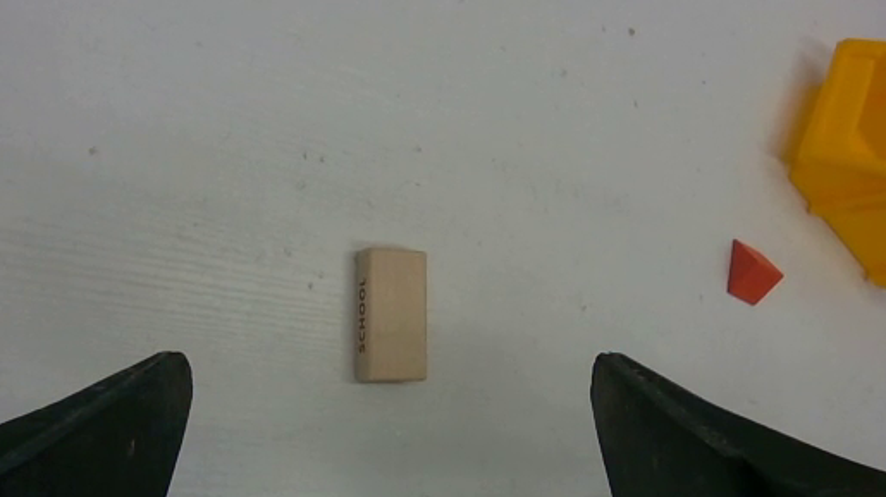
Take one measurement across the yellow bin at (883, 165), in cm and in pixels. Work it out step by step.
Real span ≈ 18.4 cm
Opposite edges: (870, 40), (870, 282)
Apparent span = 282 − 40 = 242 px
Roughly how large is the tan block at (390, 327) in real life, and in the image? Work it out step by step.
Real span ≈ 6.0 cm
Opposite edges: (390, 246), (390, 382)
Apparent span = 382 − 246 = 136 px
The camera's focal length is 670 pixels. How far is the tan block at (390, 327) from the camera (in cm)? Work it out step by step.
Depth = focal length × real span ÷ apparent span = 670 × 6.0 ÷ 136 = 29.6 cm
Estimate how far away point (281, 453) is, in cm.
28.2
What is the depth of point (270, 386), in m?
0.283
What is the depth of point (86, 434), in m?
0.104
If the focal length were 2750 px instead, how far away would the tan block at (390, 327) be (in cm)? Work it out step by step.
Depth = focal length × real span ÷ apparent span = 2750 × 6.0 ÷ 136 = 121.3 cm
